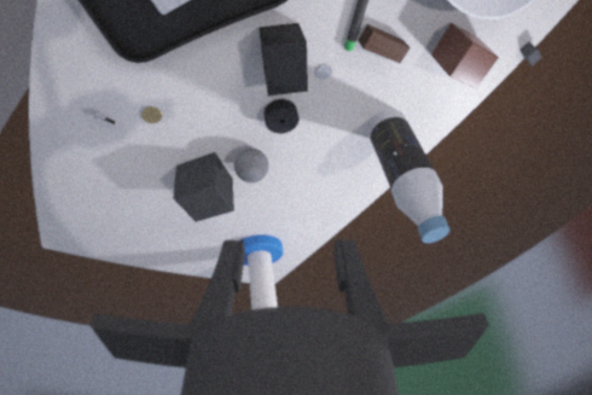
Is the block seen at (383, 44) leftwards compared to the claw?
No.

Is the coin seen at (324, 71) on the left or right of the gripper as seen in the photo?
Right.

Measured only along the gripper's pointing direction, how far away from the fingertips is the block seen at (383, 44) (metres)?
0.224m.

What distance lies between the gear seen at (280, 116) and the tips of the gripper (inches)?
9.5in.

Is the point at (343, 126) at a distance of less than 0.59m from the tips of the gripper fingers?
Yes.

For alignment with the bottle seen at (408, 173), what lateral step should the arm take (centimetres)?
Right 12.4cm.

